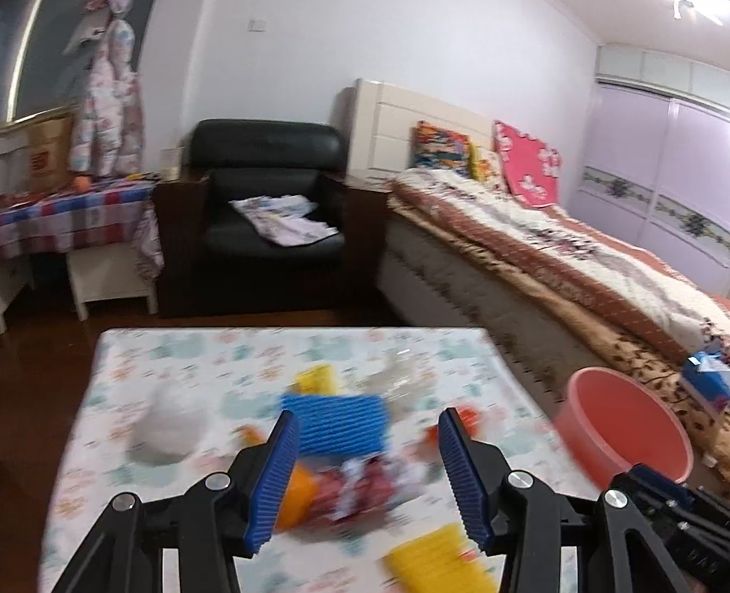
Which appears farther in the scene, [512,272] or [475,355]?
[512,272]

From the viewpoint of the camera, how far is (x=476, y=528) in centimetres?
6.7

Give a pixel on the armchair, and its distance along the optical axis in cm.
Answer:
(264, 207), 129.7 cm

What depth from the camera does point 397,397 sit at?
342 mm

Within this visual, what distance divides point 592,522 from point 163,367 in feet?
1.25

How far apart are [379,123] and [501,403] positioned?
1.77 m

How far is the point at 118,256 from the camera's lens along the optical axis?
3.417ft

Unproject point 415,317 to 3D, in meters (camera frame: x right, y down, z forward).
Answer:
(0.190, 0.078, 1.265)

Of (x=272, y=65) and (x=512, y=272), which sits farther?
(x=272, y=65)

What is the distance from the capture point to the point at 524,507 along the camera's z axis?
0.06 m

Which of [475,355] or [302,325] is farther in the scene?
[302,325]

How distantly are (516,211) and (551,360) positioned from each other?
66.9 centimetres

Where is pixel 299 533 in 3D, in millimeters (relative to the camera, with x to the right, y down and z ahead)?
(-49, 168, 195)

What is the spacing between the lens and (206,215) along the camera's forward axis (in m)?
1.14

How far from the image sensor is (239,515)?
6.6 cm

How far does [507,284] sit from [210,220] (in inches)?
42.71

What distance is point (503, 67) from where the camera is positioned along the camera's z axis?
75.28 inches

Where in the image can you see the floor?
(19, 388)

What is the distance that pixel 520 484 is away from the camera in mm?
68
